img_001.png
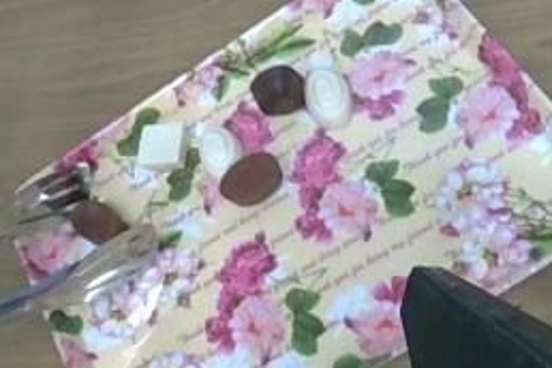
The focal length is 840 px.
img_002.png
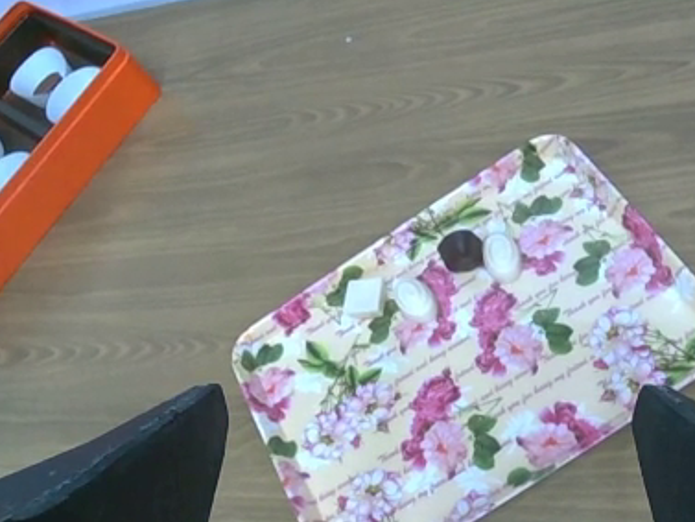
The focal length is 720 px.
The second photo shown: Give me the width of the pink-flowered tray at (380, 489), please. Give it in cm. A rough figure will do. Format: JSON {"estimate_cm": 30}
